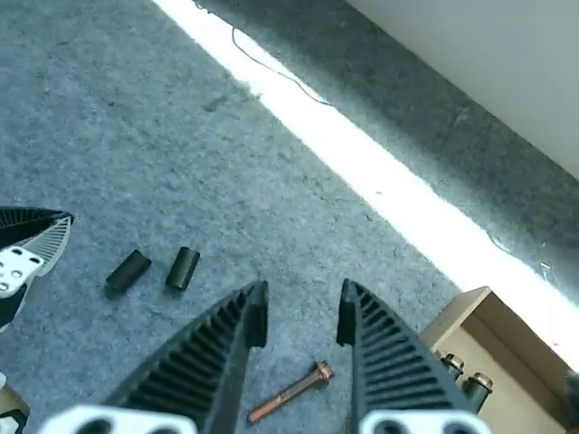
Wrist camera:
Judging by eye, the spot at (441, 261) is 0.391 m from the camera.
The segment joining the spot at (118, 322) and the spot at (521, 386) has a length of 0.348 m.
The estimated depth of the spot at (118, 322) from the camera is 0.328 m.
The distance separating the spot at (252, 134) and the spot at (441, 261) is roughly 0.222 m.
The depth of the spot at (252, 134) exceeds that of the spot at (436, 372) by 0.320 m.
